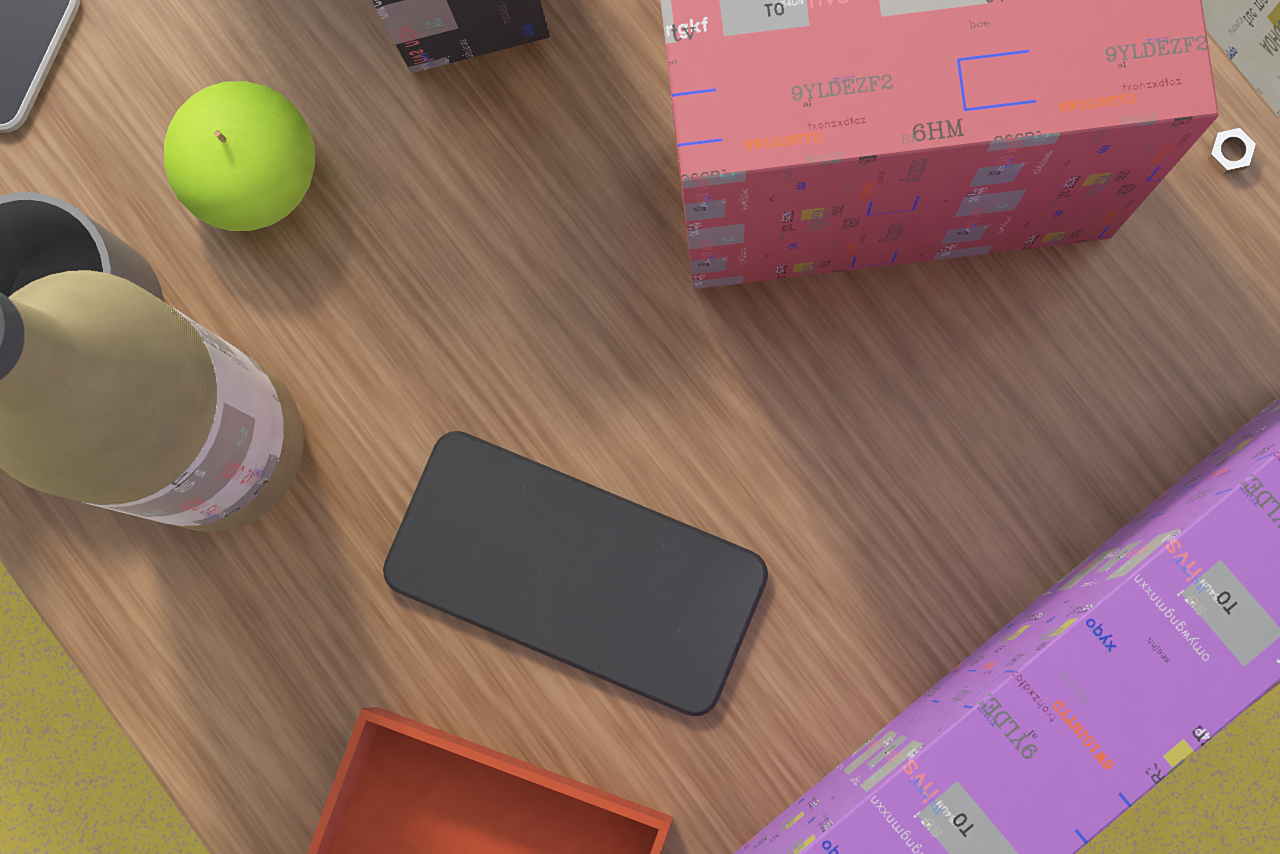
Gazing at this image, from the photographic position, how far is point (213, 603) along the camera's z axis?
883 millimetres

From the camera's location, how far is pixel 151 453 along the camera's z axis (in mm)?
697

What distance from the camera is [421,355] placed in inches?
35.06

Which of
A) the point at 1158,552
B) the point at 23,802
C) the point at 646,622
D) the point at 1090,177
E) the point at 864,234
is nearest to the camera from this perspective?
the point at 1158,552

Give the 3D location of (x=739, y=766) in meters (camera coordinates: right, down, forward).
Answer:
(0.041, 0.139, 0.866)

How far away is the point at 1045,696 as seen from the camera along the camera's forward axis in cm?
66.7

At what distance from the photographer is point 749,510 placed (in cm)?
87.7

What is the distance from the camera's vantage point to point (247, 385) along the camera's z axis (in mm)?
792

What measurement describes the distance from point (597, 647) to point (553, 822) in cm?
7.3

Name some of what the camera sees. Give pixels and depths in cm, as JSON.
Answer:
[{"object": "nut", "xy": [1237, 139], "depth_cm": 88.0}, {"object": "phone", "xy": [576, 573], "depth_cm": 86.9}]

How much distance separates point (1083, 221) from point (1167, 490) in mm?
118

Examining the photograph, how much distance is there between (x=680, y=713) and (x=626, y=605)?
50 millimetres

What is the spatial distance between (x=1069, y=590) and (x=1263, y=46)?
72.4 centimetres

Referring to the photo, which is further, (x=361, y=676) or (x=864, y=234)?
(x=361, y=676)

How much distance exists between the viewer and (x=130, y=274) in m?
0.850

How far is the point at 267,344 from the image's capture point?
0.894m

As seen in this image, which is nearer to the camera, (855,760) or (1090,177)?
(1090,177)

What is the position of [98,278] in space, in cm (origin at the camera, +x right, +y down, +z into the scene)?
(-17.9, -4.9, 70.1)
